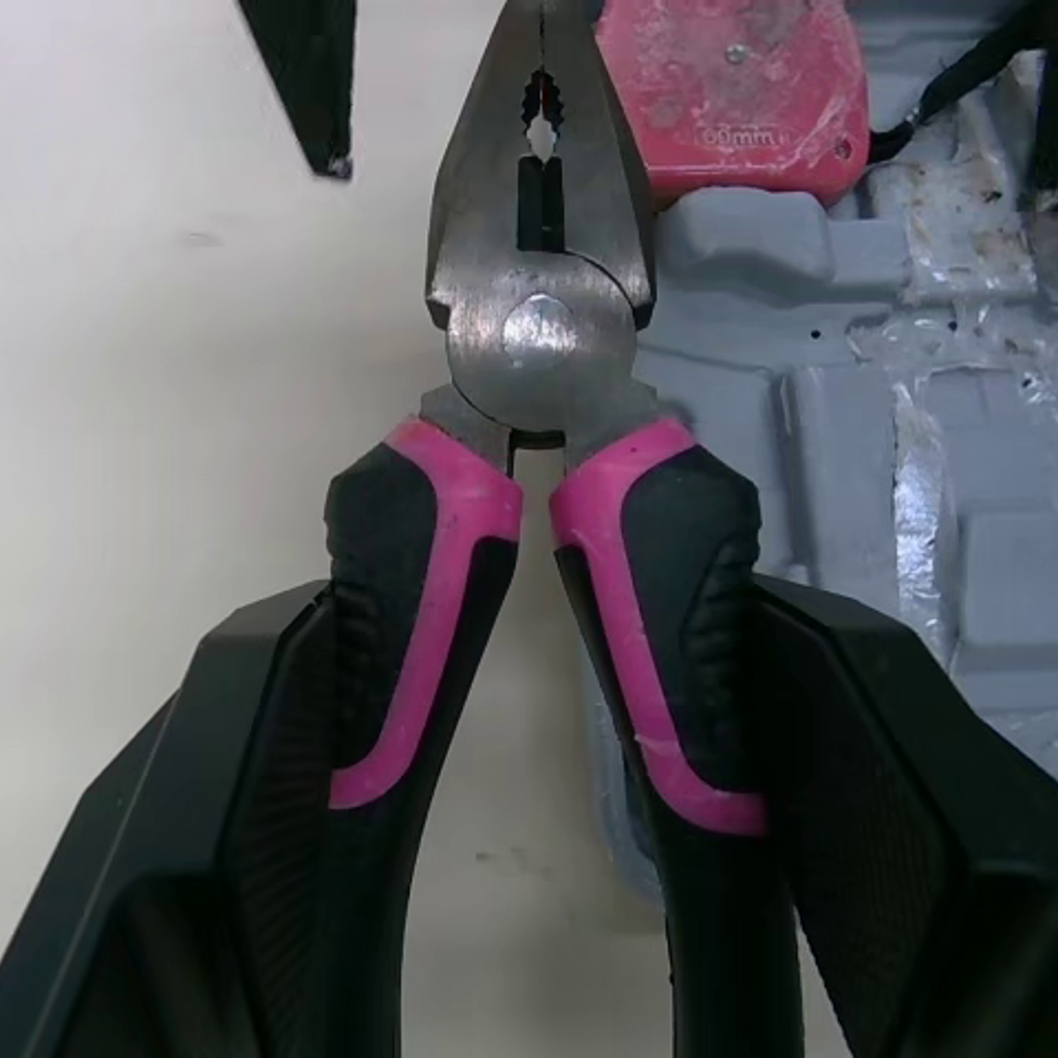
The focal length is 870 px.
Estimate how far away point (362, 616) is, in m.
0.09
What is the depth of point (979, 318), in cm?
18.3
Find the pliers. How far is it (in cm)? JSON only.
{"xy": [543, 285], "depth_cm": 10.8}
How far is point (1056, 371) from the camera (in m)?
0.18
